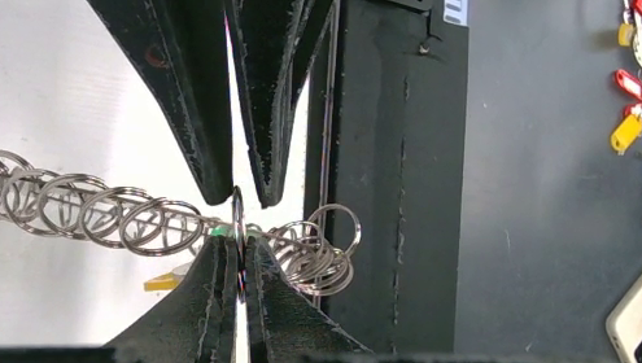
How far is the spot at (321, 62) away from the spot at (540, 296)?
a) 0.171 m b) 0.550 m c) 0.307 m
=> c
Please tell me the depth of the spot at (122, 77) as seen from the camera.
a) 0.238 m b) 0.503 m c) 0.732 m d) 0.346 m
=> d
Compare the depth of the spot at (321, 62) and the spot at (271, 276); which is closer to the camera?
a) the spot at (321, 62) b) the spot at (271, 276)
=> b
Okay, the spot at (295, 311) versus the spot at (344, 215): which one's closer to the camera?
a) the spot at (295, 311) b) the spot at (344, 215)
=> a
